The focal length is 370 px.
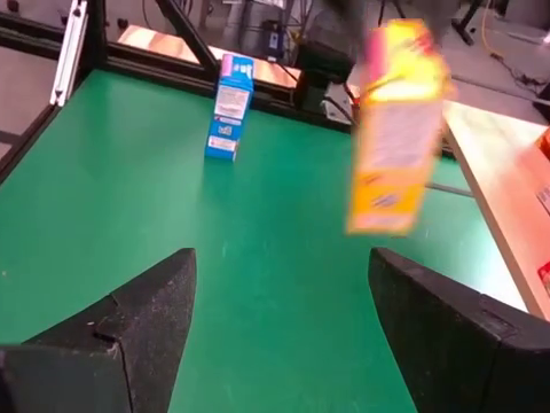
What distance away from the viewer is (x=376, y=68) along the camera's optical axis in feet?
0.699

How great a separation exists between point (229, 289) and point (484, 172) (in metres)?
0.300

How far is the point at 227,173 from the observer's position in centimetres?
51.1

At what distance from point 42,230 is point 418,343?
402 mm

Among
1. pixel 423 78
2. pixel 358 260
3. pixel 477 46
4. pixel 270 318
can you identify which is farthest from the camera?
pixel 477 46

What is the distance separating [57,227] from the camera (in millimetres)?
384

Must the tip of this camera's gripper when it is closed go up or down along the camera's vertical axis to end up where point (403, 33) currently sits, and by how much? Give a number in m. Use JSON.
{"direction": "up", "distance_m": 0.122}

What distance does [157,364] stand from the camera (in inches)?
2.88

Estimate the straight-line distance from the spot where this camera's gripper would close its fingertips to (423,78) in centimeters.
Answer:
14.1

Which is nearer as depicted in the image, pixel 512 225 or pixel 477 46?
pixel 512 225

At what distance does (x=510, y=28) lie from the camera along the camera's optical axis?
13.983ft

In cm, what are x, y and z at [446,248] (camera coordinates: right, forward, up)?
(24.0, 53.5, -5.9)

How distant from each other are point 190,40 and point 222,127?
180mm

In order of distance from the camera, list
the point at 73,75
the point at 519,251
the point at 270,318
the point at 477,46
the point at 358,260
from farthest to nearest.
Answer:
the point at 477,46 → the point at 73,75 → the point at 358,260 → the point at 270,318 → the point at 519,251

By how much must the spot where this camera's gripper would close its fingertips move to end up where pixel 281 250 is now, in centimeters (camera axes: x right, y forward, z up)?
(0.2, 34.1, -3.5)

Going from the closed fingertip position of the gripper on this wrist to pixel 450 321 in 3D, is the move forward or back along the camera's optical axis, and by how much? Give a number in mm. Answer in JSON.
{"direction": "back", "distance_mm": 37}

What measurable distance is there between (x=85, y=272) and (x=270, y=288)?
7.56 inches

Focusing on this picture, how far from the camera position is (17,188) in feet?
1.311

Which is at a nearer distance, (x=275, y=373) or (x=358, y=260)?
(x=275, y=373)

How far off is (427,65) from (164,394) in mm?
199

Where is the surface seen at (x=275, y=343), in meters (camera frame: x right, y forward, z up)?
(0.000, 0.371, -0.136)

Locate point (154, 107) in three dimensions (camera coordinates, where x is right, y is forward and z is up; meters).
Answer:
(-0.187, 0.567, 0.153)

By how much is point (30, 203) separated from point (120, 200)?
94mm

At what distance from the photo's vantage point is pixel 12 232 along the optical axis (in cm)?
36.4

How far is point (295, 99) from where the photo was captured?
643 millimetres

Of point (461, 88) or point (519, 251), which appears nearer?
point (519, 251)

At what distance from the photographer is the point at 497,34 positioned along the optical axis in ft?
13.688
